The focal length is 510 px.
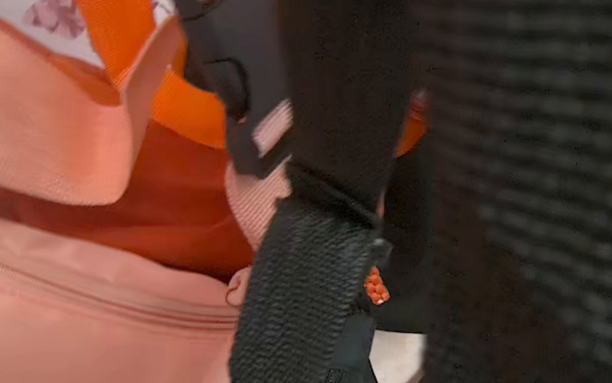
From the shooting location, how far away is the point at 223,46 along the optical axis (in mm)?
162

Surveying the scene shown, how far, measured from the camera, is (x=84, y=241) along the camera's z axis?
328 millimetres

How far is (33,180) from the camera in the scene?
181 millimetres

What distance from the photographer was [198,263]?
315 mm

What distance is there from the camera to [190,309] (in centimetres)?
29.2

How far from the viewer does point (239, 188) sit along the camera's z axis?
19.1 cm

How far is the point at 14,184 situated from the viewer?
178mm

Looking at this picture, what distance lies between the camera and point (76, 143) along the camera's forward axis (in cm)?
19.2

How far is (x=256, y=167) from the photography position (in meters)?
0.18

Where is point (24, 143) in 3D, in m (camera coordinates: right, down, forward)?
(-0.077, -0.011, 0.176)
